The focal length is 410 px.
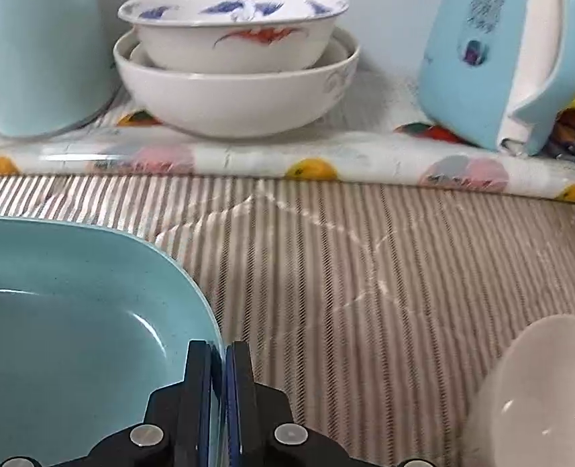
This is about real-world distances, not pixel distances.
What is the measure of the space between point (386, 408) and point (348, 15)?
37.2 cm

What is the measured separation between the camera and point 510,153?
319 mm

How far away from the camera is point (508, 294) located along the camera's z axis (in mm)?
256

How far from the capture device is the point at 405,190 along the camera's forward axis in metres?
0.309

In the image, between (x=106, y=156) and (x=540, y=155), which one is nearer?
(x=106, y=156)

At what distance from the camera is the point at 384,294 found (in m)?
0.248

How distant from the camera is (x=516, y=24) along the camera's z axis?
0.857ft

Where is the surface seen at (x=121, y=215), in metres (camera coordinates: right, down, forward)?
(-0.115, -0.013, 0.270)

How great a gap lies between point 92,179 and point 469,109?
1.046 ft

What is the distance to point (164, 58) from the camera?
0.257 meters

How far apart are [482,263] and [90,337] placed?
251 mm

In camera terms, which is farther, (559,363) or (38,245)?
(559,363)

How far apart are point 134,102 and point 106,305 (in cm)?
27.2

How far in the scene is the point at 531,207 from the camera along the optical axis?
0.316 m

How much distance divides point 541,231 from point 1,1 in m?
0.464

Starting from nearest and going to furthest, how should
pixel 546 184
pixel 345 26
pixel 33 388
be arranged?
pixel 33 388, pixel 546 184, pixel 345 26

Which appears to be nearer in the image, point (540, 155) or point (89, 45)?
point (89, 45)

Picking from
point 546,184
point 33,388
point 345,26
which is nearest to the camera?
point 33,388

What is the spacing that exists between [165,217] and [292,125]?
109 mm

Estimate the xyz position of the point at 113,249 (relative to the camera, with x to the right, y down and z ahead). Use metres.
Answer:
(-0.062, 0.005, 0.137)

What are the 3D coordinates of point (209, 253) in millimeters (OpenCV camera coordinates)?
(-49, 12, 255)

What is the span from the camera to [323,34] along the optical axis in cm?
26.7

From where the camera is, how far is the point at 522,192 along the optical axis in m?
0.311
